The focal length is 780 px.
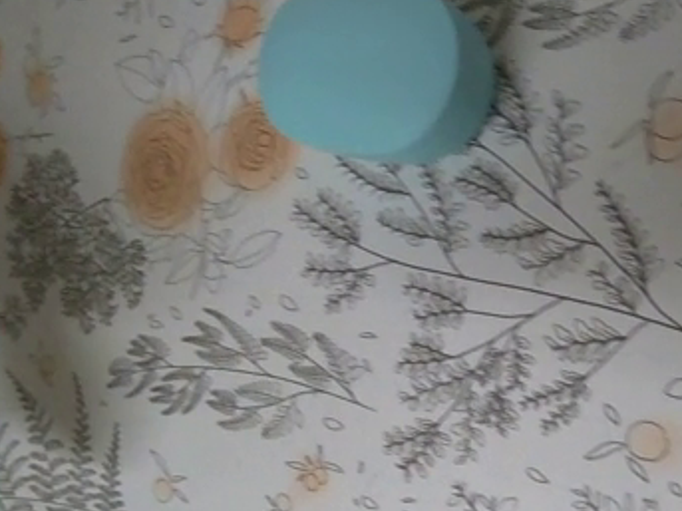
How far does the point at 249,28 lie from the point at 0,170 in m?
0.136

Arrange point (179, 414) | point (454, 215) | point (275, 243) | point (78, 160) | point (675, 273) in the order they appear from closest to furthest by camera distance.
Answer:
point (675, 273), point (454, 215), point (275, 243), point (179, 414), point (78, 160)

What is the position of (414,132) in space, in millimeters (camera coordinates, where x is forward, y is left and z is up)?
(174, -16, 27)

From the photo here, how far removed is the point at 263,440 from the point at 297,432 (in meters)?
0.013

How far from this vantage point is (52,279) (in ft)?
0.972

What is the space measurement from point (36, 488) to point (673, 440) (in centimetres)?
23.7

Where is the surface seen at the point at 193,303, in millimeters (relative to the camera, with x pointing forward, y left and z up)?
(250, 46, -15)

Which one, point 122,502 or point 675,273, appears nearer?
point 675,273

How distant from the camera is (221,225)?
0.244 metres

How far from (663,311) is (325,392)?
9.6cm

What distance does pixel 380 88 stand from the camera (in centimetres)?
17.8

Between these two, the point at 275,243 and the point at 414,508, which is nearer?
the point at 414,508

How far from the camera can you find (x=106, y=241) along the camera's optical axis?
0.913ft

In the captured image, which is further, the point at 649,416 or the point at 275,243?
the point at 275,243

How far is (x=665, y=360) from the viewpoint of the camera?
0.159 m

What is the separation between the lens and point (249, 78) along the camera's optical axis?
0.787 feet

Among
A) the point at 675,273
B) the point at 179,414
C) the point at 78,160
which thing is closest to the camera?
the point at 675,273

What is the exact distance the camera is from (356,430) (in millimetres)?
208

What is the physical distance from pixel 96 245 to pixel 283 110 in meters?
0.115

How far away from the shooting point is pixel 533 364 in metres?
0.178

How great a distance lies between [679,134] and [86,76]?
0.684 ft

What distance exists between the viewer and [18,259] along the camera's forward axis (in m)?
0.310

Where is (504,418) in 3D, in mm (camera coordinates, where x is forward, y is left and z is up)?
(182, -39, -39)
